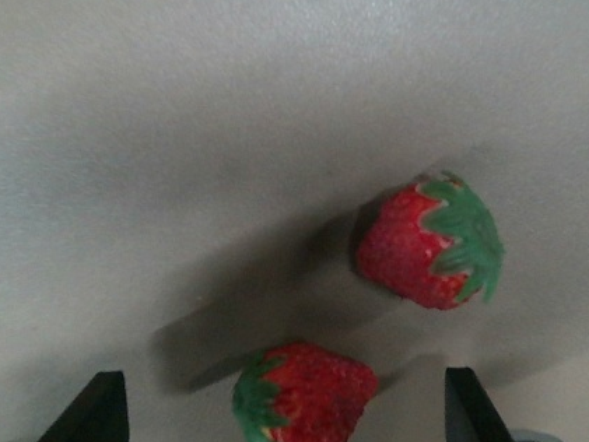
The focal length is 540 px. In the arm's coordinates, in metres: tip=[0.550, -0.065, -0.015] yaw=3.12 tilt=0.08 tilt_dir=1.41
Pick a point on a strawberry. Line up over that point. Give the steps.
Strawberry: at (301, 395)
Spot straight below the gripper: (286, 381)
Error right in the picture ~ 0.005 m
Error up in the picture ~ 0.010 m, after correcting for the viewing angle (in raw pixels, the point is below the landing spot)
Picture right, in the arm's axes = (cos(yaw), sin(yaw)) = (cos(3.12), sin(3.12)) = (-1.000, 0.022)
Picture up, in the arm's axes = (-sin(yaw), cos(yaw)) = (-0.022, -1.000)
Move = error right * picture right + error up * picture up = 0.005 * (-1.000, 0.022) + 0.010 * (-0.022, -1.000) = (-0.005, -0.010) m
Target = tip + move = (0.550, -0.065) + (-0.005, -0.010) = (0.545, -0.075) m
Distance to move = sqrt((-0.005)**2 + (-0.010)**2) = 0.011 m
Lined up already (within 0.02 m)? 0.011 < 0.02, so yes
